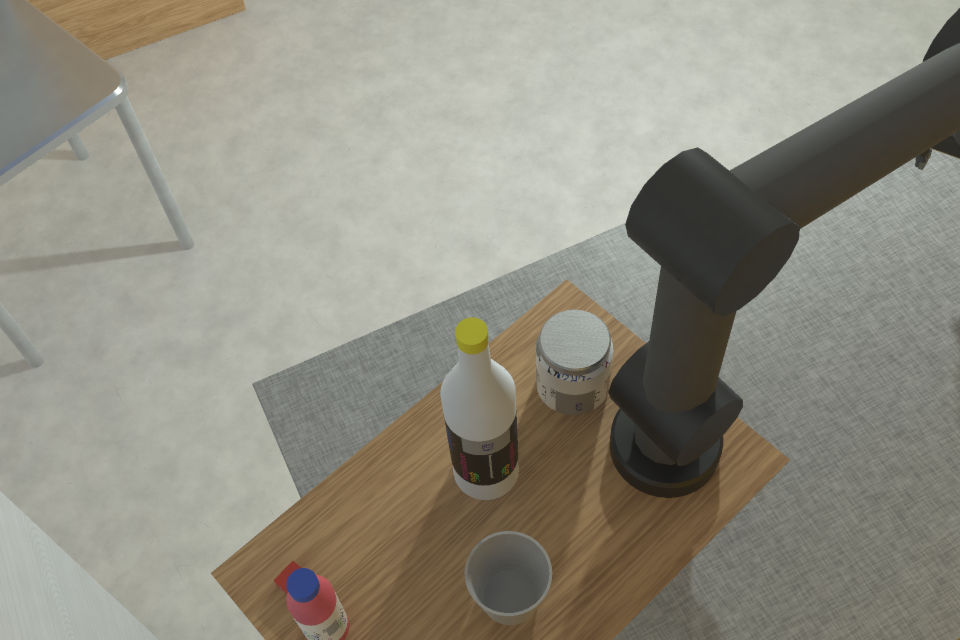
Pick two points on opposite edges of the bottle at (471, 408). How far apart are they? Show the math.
Real size ≈ 7.2 cm
Opposite edges: (443, 410), (515, 406)
Size in pixels = sqrt((515 - 443)^2 + (410 - 406)^2) = 72 px
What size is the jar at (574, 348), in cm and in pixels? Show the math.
Real size ≈ 12.5 cm
Opposite edges: (574, 310), (574, 414)
Size in pixels = 414 - 310 = 104 px
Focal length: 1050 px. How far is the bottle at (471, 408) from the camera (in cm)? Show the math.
Distance = focal length * real size / size in pixels = 1050 * 7.2 / 72 = 105.0 cm
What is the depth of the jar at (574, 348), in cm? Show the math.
Distance = focal length * real size / size in pixels = 1050 * 12.5 / 104 = 126.2 cm
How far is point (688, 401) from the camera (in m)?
1.05
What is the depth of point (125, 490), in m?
1.91
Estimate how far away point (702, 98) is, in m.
2.37
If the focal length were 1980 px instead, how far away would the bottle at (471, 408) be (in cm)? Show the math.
Distance = focal length * real size / size in pixels = 1980 * 7.2 / 72 = 198.0 cm
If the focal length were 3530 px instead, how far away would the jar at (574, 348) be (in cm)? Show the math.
Distance = focal length * real size / size in pixels = 3530 * 12.5 / 104 = 424.3 cm
